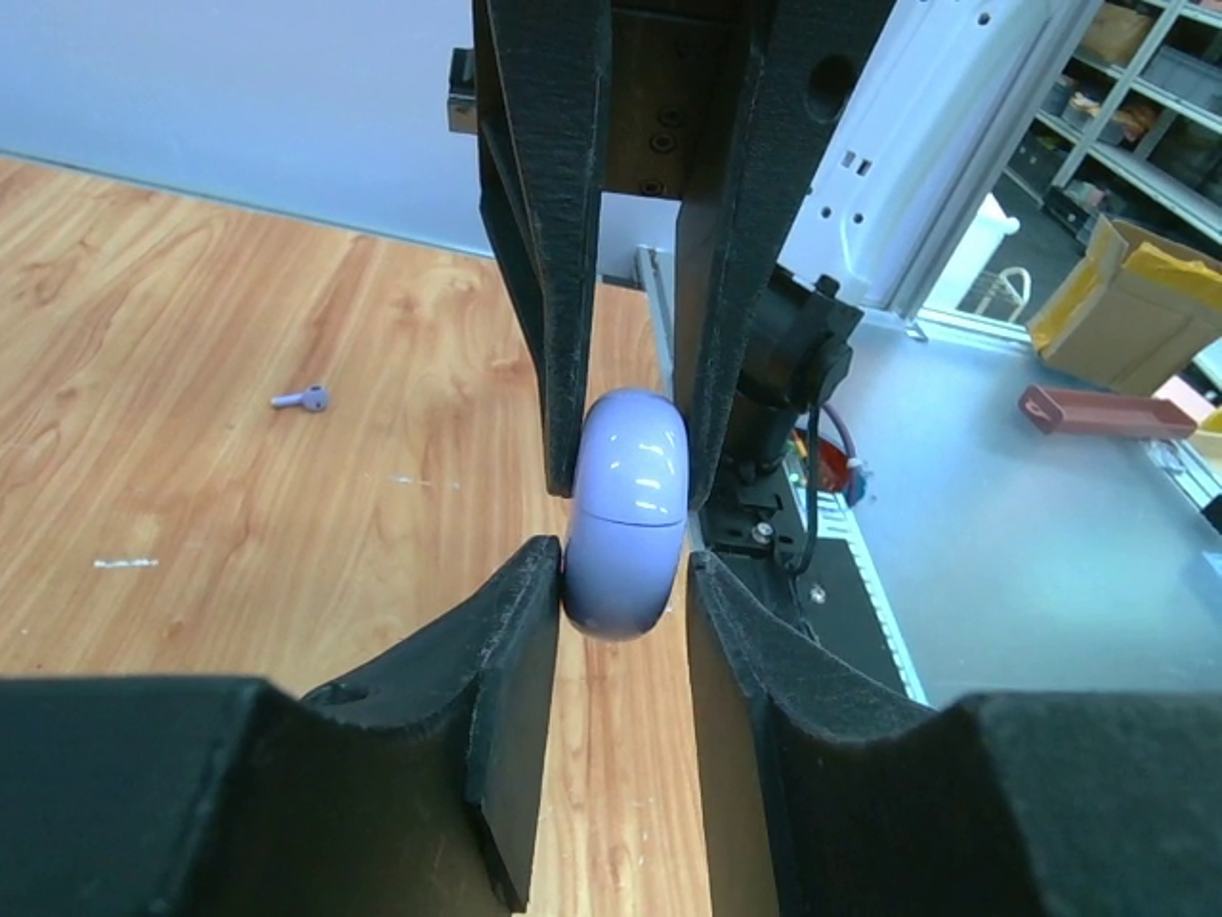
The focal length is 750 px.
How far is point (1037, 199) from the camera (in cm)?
434.0
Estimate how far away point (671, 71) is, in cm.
14.6
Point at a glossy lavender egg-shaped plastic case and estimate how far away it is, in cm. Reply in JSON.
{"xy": [631, 488], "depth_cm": 12.7}
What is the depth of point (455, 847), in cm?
6.9
